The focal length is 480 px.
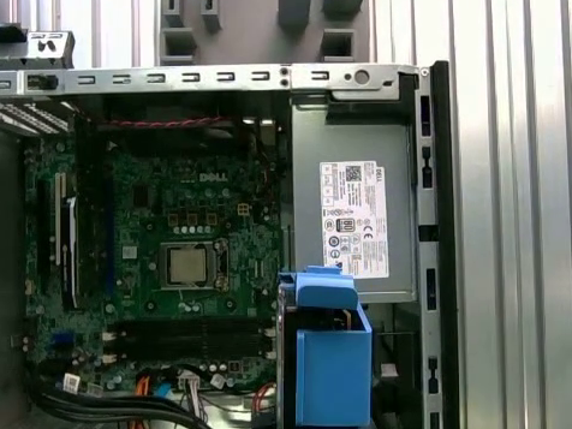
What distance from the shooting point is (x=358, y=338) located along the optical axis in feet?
0.40

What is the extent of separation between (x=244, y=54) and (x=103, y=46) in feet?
0.46

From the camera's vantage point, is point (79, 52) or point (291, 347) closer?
point (291, 347)

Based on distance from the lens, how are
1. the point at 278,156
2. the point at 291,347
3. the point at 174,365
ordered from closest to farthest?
the point at 291,347 < the point at 174,365 < the point at 278,156

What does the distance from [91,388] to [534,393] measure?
41.4 cm

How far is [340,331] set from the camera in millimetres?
122

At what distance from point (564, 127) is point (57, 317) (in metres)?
0.53

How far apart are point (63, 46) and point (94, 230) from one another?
14.8cm

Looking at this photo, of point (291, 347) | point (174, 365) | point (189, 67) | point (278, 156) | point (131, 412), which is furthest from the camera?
point (278, 156)

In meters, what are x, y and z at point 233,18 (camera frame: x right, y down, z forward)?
(-0.052, -0.193, 0.481)

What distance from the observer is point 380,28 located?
19.28 inches

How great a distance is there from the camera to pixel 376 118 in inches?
12.64

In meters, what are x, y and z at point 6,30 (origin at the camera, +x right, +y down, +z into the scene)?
(-0.199, -0.131, 0.344)

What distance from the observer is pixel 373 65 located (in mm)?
308

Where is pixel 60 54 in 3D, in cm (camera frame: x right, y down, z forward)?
(-16.1, -11.4, 34.4)

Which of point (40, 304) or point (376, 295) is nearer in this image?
point (376, 295)

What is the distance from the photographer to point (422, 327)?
0.30 m

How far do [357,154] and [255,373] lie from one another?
9.35 inches

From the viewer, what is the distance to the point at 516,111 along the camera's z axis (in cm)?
48.3

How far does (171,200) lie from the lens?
0.45 meters

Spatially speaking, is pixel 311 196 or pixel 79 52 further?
pixel 79 52

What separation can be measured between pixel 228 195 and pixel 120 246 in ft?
0.37

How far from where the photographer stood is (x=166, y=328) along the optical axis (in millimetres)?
439
